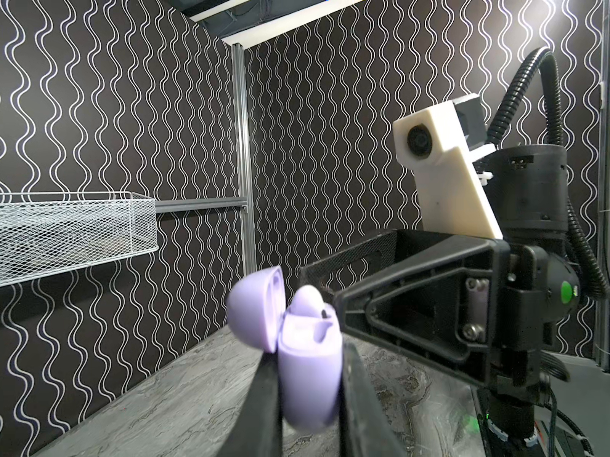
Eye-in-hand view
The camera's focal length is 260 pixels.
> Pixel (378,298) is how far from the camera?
I'd estimate 114 millimeters.
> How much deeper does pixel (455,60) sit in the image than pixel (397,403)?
Around 109 millimeters, I think.
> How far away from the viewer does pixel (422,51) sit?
Estimated at 670 millimeters.
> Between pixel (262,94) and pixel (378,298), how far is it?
Just about 986 millimeters.
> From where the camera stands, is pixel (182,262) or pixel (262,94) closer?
Pixel (182,262).
